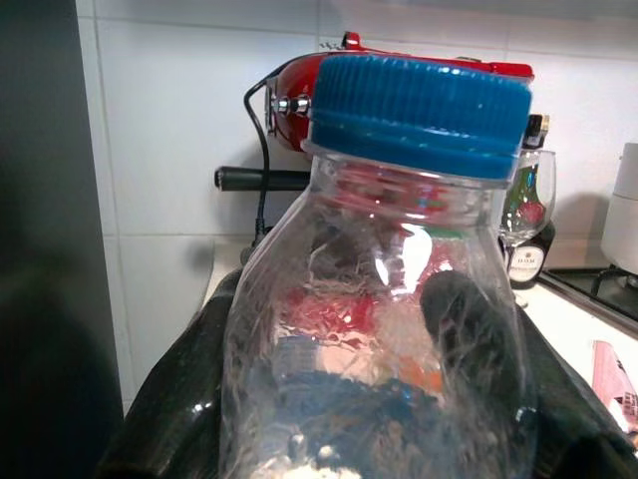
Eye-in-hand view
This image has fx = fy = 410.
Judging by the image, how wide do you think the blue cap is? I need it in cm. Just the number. 1.4
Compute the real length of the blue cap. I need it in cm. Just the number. 3.4
